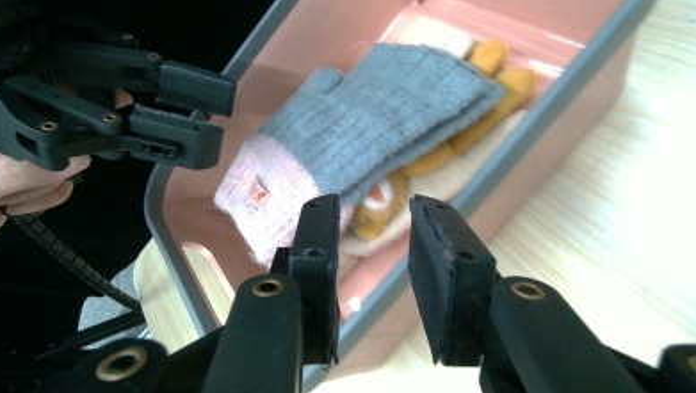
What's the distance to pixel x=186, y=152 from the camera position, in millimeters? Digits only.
176
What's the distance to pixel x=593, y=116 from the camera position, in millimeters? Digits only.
202
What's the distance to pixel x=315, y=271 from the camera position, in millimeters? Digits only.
72
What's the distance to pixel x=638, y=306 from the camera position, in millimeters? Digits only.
182
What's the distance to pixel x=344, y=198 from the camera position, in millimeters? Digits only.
198
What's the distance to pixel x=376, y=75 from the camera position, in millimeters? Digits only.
235
